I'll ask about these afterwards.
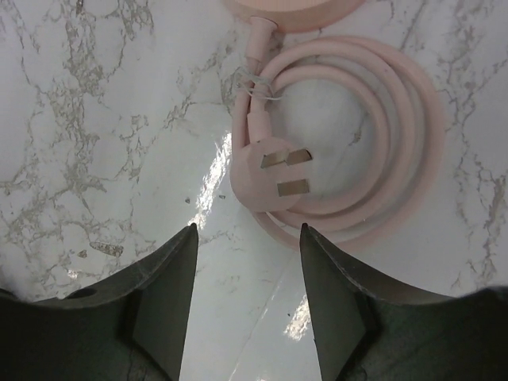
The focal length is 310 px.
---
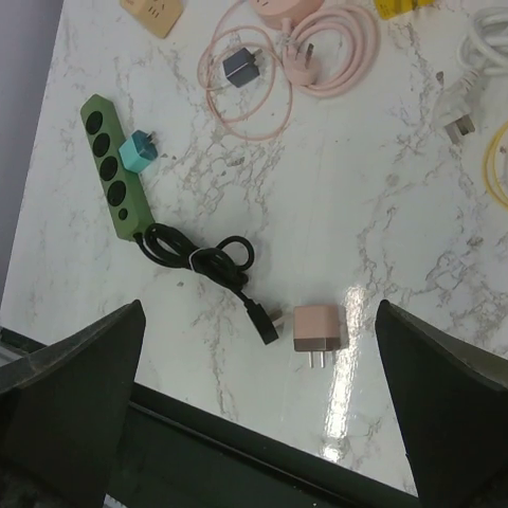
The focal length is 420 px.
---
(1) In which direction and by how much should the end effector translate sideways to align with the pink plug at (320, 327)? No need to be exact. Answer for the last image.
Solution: Maybe 56 mm to the right.
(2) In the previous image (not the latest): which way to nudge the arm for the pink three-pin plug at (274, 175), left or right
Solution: It's right for the pink three-pin plug at (274, 175).
